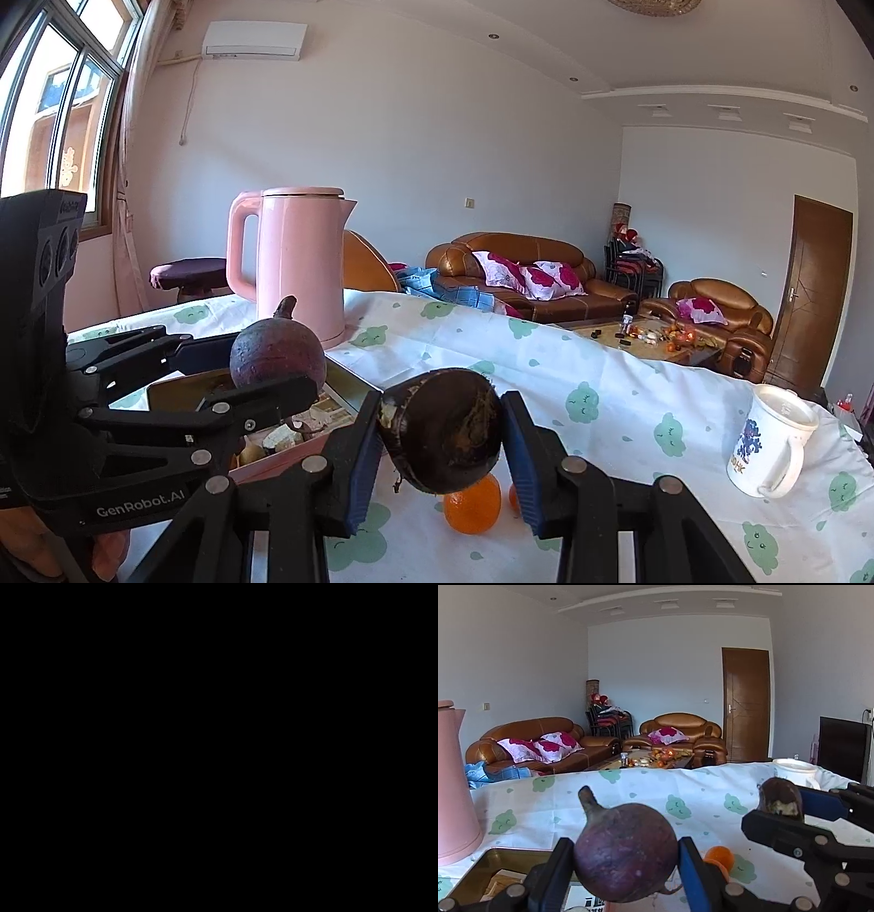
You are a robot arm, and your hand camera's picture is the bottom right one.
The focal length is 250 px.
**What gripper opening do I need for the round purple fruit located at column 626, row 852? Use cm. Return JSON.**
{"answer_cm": 4.5}

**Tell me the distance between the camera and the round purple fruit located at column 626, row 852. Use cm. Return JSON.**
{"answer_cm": 9.5}

